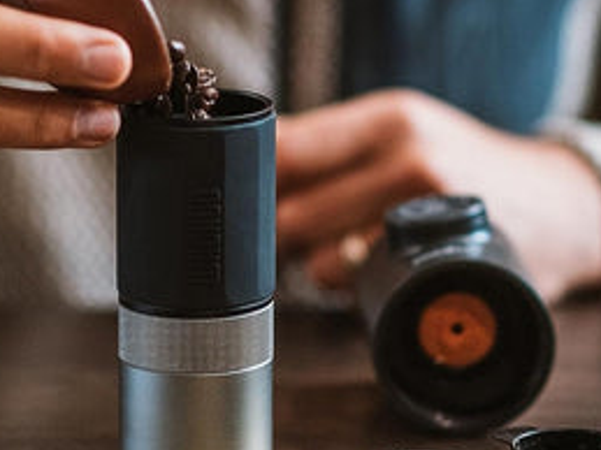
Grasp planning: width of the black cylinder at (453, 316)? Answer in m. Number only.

0.066

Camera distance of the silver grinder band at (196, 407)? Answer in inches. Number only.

36.7

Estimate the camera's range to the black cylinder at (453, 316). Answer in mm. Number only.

1047

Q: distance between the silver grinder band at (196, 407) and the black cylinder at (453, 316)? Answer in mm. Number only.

155

